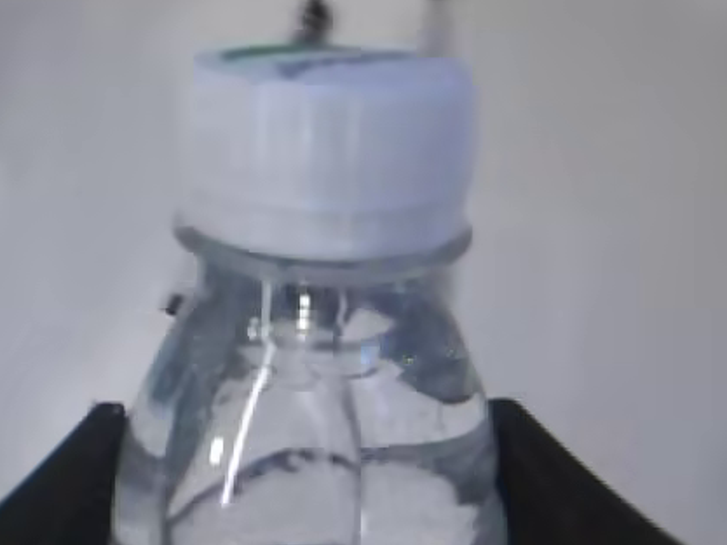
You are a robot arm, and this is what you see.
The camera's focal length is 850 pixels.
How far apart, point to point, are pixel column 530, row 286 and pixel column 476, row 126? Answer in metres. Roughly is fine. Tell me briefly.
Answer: Best guess: 0.07 metres.
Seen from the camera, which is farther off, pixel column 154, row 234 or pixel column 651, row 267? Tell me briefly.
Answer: Pixel column 154, row 234 sits farther back.
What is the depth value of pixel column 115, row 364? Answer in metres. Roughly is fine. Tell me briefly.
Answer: Maybe 0.37 metres.
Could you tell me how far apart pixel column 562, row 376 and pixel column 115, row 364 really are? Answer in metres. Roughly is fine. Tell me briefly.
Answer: That's roughly 0.19 metres.
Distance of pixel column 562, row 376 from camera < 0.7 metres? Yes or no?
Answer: yes
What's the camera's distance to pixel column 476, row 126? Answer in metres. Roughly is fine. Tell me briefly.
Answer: Looks like 0.34 metres.
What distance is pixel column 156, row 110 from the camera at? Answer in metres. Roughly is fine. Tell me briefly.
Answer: Maybe 0.37 metres.
